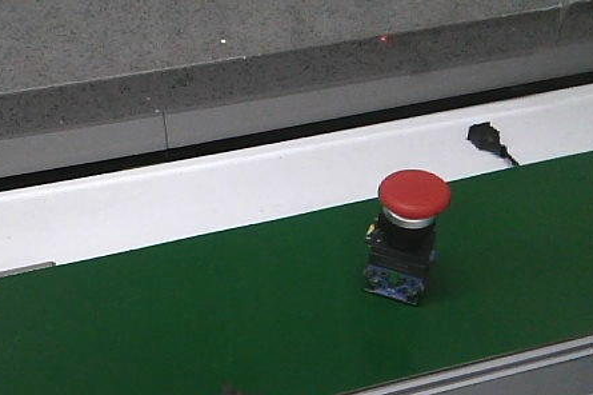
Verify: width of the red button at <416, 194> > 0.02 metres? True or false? true
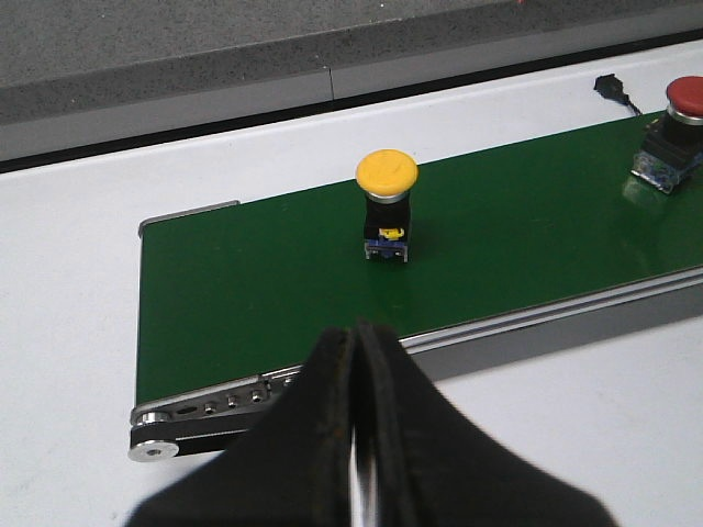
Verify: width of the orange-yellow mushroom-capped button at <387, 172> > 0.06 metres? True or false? false
